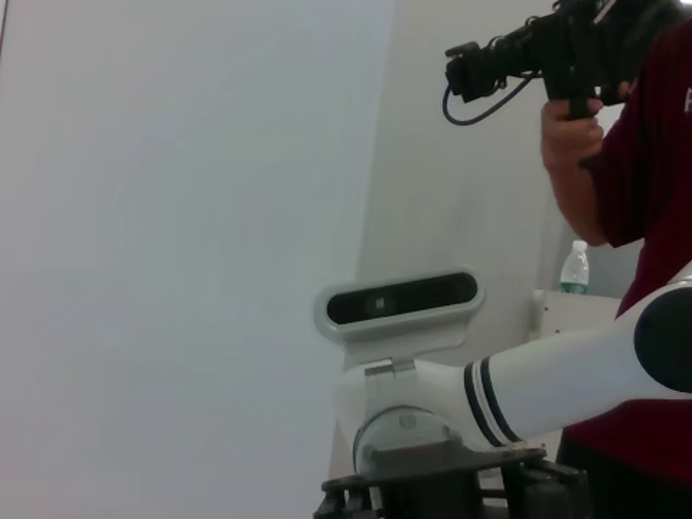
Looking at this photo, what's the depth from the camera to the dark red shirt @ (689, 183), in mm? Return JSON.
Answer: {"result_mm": 1065}
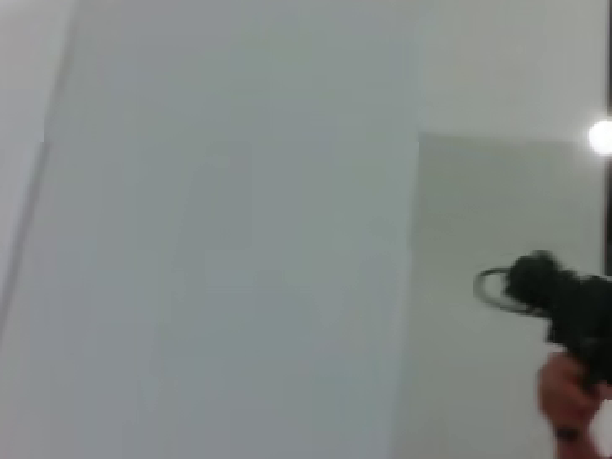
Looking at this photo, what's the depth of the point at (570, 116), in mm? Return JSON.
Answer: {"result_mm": 2099}
